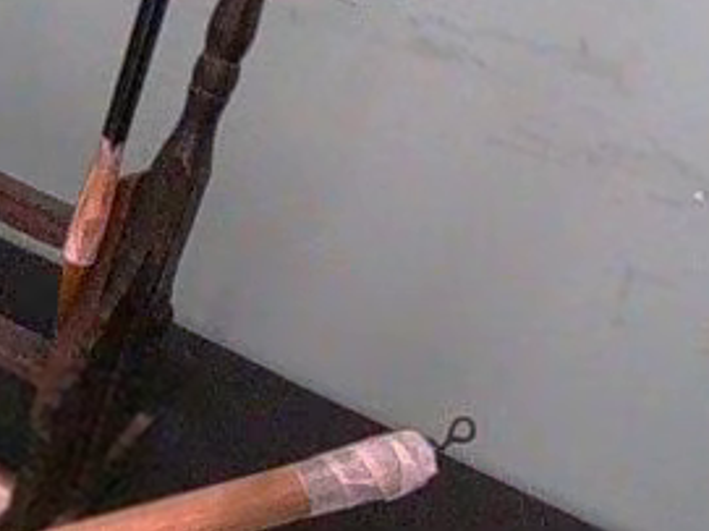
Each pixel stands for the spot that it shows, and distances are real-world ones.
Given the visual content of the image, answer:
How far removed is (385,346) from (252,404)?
0.216 ft

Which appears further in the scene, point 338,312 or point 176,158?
point 338,312

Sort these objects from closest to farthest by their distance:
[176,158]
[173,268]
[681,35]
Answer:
[176,158]
[173,268]
[681,35]

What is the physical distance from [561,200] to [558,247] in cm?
2.0

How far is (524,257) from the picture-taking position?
0.440m

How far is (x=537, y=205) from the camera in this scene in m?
0.431

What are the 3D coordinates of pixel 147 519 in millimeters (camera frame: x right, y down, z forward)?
(-47, 58, 232)

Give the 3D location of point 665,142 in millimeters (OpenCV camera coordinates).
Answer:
(123, -48, 411)

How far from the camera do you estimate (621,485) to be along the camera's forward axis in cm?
45.8

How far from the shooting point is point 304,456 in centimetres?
42.9

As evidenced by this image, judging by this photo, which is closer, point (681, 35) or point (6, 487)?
point (6, 487)

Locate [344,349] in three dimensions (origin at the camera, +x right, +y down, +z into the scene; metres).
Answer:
(-0.005, 0.039, 0.473)

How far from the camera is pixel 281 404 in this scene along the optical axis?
459 millimetres

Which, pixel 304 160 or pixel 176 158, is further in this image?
pixel 304 160

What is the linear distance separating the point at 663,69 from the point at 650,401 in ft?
0.462

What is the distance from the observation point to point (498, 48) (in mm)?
417

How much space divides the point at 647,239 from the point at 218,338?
0.200m

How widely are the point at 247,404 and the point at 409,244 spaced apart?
0.326 ft

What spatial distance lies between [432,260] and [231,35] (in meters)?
0.199

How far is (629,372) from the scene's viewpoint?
0.443 meters

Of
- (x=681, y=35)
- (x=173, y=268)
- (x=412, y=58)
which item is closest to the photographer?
(x=173, y=268)

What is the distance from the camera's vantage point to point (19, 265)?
0.489m

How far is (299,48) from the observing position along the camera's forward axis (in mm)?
438
